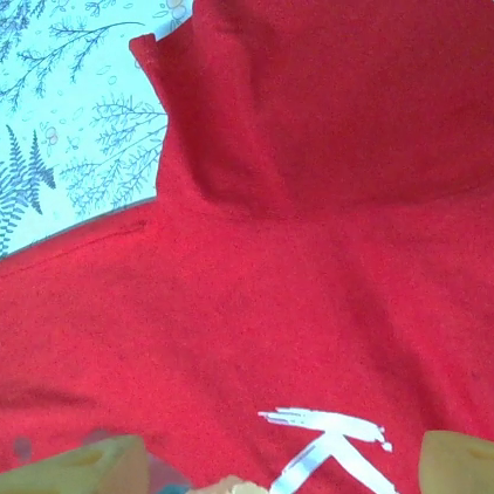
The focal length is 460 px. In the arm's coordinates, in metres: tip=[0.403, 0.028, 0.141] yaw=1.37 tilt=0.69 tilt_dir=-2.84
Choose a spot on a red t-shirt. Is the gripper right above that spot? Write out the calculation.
Red t-shirt: pixel (390, 246)
Going straight down, the gripper lands at: (381, 397)
Error right in the picture: about 0.009 m
Error up in the picture: about 0.068 m
Picture right, in the arm's axes = (cos(yaw), sin(yaw)) = (cos(1.37), sin(1.37)) = (0.199, 0.980)
Picture up, in the arm's axes = (-sin(yaw), cos(yaw)) = (-0.980, 0.199)
Move = error right * picture right + error up * picture up = 0.009 * (0.199, 0.980) + 0.068 * (-0.980, 0.199) = (-0.065, 0.022) m
Target = tip + move = (0.403, 0.028) + (-0.065, 0.022) = (0.338, 0.050) m
Length of the move = sqrt((-0.065)^2 + 0.022^2) = 0.069 m
Lined up (within 0.02 m)? 0.069 >= 0.02, so no
